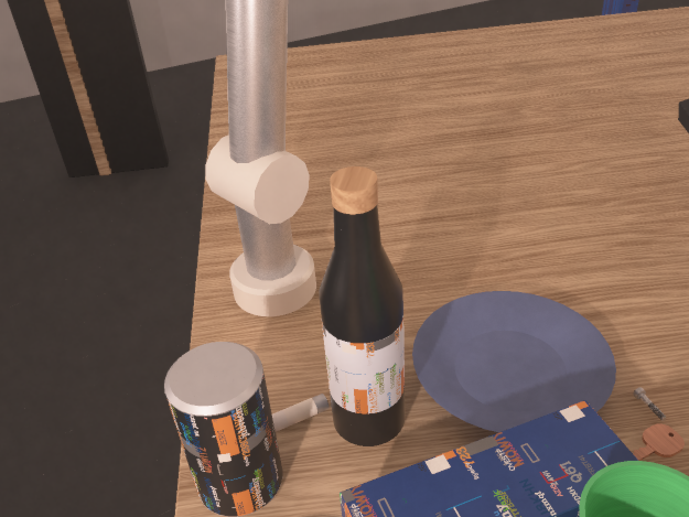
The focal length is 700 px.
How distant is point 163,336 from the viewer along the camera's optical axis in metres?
1.964

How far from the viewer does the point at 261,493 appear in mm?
509

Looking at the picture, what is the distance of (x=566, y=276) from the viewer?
71.0cm

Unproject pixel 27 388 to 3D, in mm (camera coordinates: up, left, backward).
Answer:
(-342, 834, -1840)

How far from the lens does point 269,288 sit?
0.669m

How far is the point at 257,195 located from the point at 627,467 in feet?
1.148

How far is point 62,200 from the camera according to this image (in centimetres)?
258.0

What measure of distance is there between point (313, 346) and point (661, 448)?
302mm

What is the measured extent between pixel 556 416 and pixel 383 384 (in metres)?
0.124

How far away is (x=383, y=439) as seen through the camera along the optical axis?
0.558 metres

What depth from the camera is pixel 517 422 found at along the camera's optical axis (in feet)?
1.815

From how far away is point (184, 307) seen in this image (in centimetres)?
205.9

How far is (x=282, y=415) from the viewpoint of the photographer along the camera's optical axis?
57.3 centimetres

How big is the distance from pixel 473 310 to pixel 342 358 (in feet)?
0.644

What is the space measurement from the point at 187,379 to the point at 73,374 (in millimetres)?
1555

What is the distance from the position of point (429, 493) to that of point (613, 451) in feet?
0.415

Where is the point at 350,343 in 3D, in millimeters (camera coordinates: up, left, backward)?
(-60, -4, -492)

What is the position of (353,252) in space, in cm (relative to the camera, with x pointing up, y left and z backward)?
(0.4, -0.6, -45.9)
